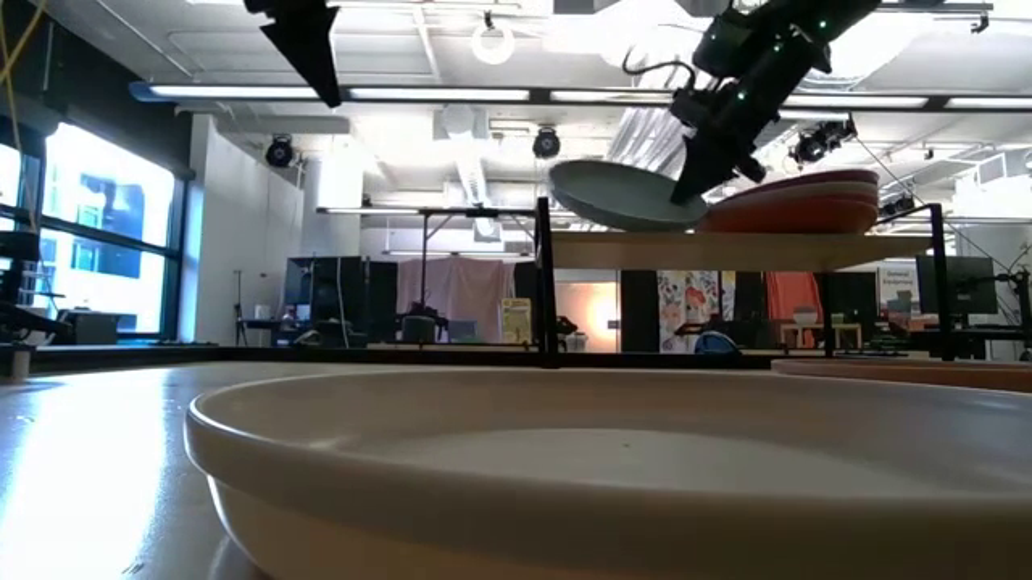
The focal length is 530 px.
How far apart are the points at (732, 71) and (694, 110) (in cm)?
12.7
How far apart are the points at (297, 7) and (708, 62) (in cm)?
48.4
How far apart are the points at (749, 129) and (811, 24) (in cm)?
11.7
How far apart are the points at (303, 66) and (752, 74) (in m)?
0.47
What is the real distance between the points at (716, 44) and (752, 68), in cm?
6.3
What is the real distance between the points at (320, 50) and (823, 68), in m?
0.51
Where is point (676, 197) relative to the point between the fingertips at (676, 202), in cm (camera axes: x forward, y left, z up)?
-0.4, 0.1, 0.5
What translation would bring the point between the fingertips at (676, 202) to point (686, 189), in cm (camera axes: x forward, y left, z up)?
-1.6, -0.7, 1.3
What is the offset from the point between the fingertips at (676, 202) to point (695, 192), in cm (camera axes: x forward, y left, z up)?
-1.8, -1.8, 0.9
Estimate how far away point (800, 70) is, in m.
0.57
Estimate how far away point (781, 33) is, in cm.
59.9
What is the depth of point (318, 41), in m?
0.41
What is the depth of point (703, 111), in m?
0.55
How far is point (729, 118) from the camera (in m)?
0.60
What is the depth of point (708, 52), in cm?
64.1
